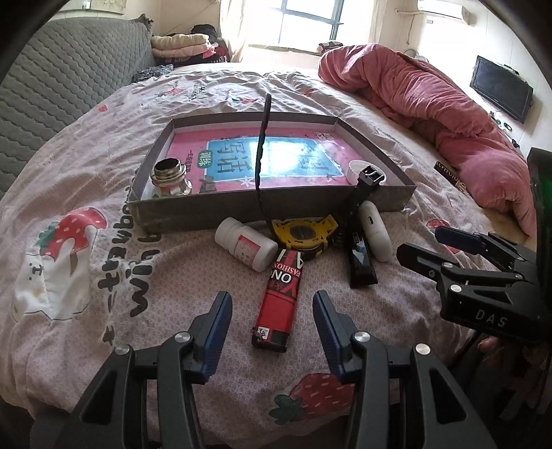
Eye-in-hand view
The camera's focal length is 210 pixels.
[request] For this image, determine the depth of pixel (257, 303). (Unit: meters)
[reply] Around 0.146 meters.
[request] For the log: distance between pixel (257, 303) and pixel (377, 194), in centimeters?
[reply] Around 15.9 centimeters.
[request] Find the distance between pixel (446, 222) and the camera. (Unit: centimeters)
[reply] Around 22.1 centimeters.
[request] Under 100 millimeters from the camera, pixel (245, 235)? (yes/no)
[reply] No.
